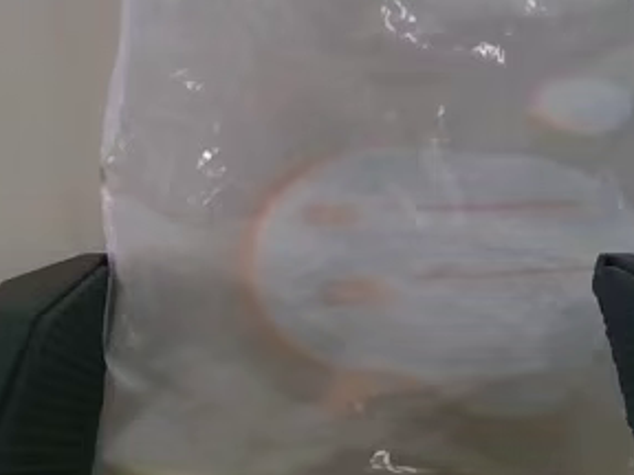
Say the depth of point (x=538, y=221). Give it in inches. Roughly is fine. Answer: 4 inches.
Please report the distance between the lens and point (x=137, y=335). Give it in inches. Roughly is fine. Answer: Point (x=137, y=335) sits about 4 inches away.
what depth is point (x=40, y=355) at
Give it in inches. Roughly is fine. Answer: About 3 inches.
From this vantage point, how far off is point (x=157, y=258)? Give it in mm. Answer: Roughly 102 millimetres.
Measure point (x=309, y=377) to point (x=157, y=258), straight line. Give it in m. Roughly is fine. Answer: Best guess: 0.02 metres.
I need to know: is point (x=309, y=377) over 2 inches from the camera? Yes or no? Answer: yes
